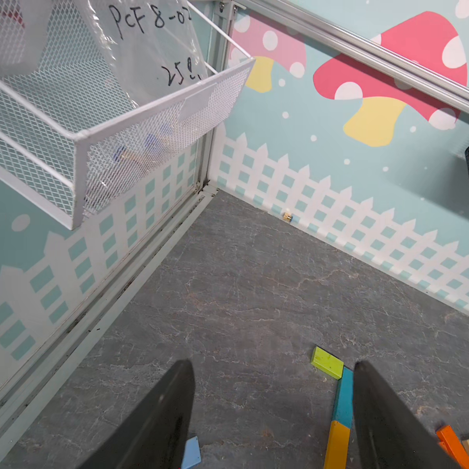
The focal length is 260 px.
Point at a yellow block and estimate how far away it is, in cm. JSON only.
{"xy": [326, 362], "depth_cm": 49.9}
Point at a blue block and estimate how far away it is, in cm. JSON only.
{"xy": [344, 394], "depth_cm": 47.2}
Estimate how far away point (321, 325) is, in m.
0.56
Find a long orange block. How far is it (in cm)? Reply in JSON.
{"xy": [446, 434], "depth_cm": 48.9}
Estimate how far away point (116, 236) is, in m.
0.50
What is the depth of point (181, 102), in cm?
20.4
